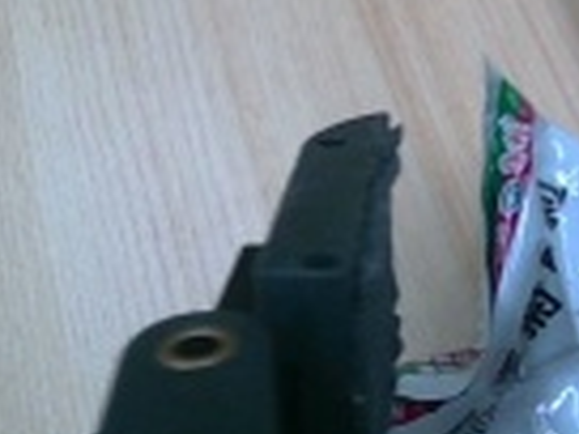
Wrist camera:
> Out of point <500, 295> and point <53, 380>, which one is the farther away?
Probably point <53, 380>.
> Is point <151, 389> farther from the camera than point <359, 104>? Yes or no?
no
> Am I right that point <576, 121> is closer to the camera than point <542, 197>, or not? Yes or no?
no
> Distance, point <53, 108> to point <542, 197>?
Close to 8.9 centimetres.
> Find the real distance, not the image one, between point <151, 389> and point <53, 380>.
Approximately 8.8 centimetres.
